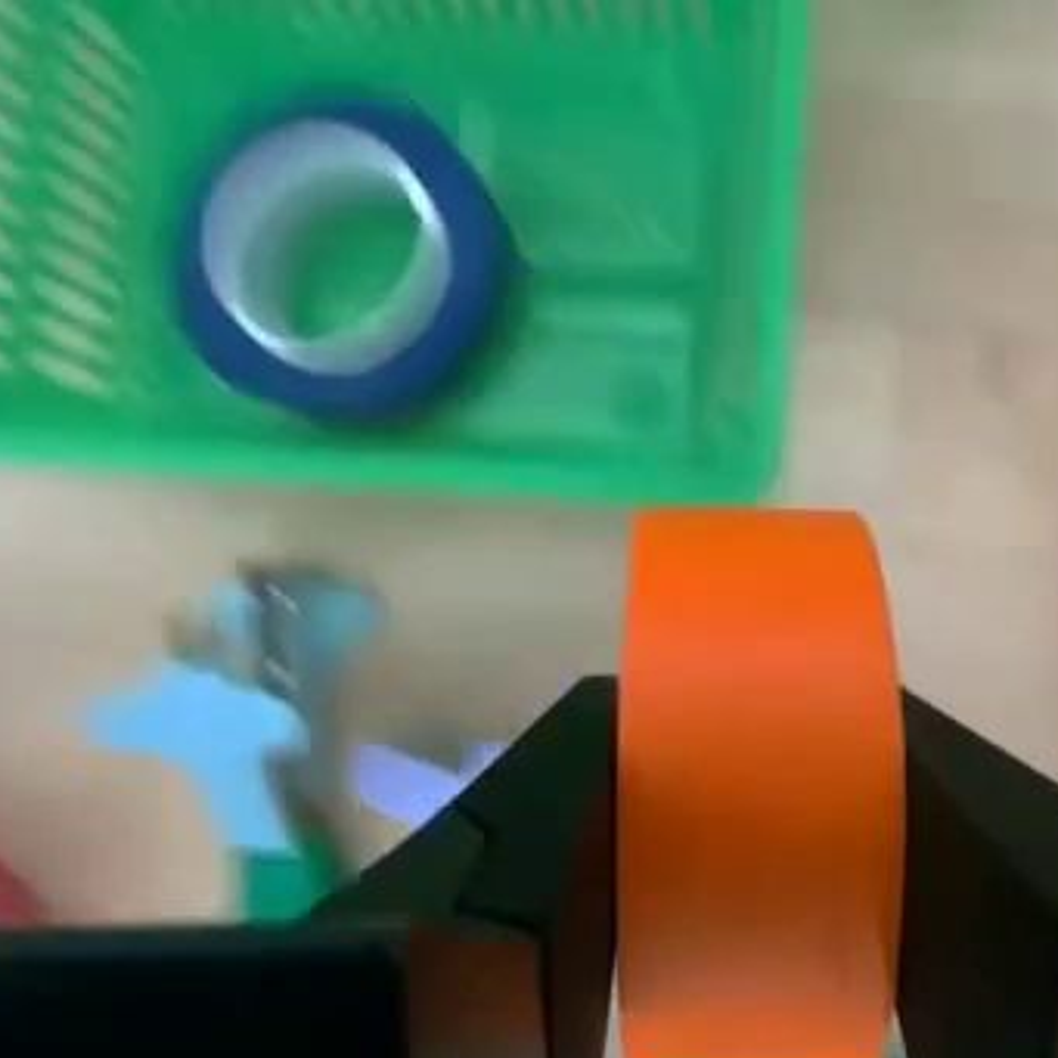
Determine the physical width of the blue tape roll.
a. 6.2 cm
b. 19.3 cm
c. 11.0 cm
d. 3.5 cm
a. 6.2 cm
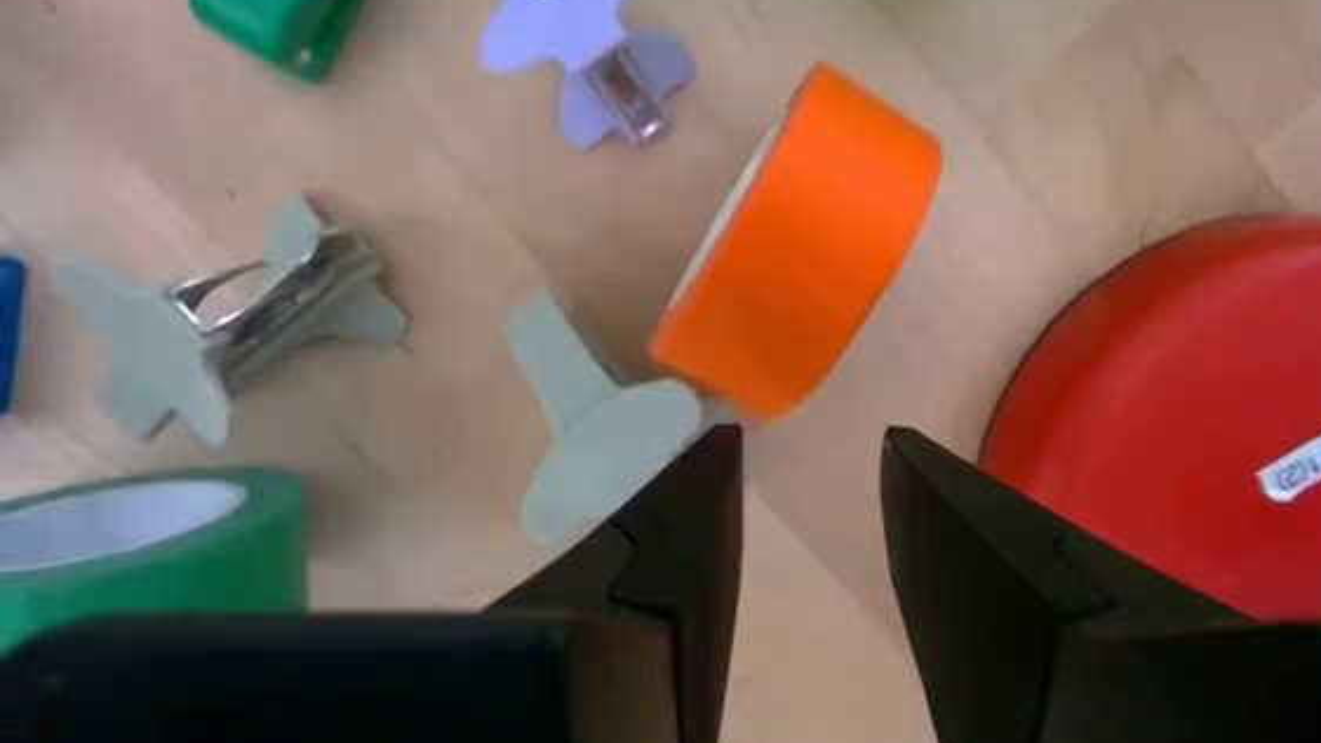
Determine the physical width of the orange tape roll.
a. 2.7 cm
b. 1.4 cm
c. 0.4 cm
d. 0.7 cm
a. 2.7 cm
